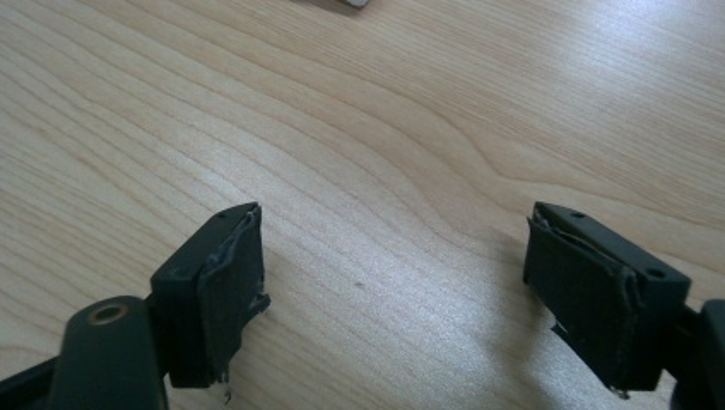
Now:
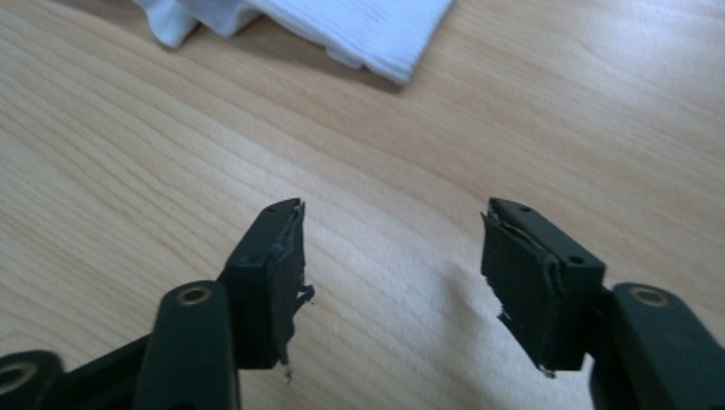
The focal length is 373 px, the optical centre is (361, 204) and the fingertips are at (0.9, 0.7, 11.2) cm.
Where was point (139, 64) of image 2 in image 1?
out of view
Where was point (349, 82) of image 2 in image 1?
[303, 5]
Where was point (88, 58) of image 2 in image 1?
out of view
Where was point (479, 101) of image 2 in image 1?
[440, 23]
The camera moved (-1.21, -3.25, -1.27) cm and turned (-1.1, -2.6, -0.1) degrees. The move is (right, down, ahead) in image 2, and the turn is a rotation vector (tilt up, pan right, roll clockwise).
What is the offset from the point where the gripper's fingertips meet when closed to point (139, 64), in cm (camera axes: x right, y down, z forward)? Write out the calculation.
Same point in image 1: out of view, so can't triangulate
Depth ≈ 18.2 cm
Right of the camera ≈ -11.0 cm
Down from the camera ≈ -6.9 cm
Offset = (right, down, depth) - fingertips = (-11.0, -6.9, 18.2) - (0.9, 0.7, 11.2) = (-11.9, -7.6, 7.0) cm
Between the fingers? no
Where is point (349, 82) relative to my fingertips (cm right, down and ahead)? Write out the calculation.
Same point in image 1: (303, 5)
Lens distortion: small
With the camera's turn undone = (303, 5) rotated by (1.1, 2.6, 0.1) degrees = (320, -3)
Shift in y = -3 - 82 = -85 px
Pixels from centre = -3 - 204 = -207 px
Depth = (focal length × move down - pixels from centre × move ahead) / shift = (373 × (-3.25) - (-207) × (-1.27)) / (-85) = (-1212.25 - 262.89) / (-85) = -1475.14 / (-85) = 17.4 cm
Right of the camera = (x - centre x) × depth / focal length = (349 - 361) × 17.4 / 373 = -0.6 cm
Down from the camera = (y - centre y) × depth / focal length = (82 - 204) × 17.4 / 373 = -5.7 cm
Offset = (right, down, depth) - fingertips = (-0.6, -5.7, 17.4) - (0.9, 0.7, 11.2) = (-1.5, -6.4, 6.2) cm
Between the fingers? no
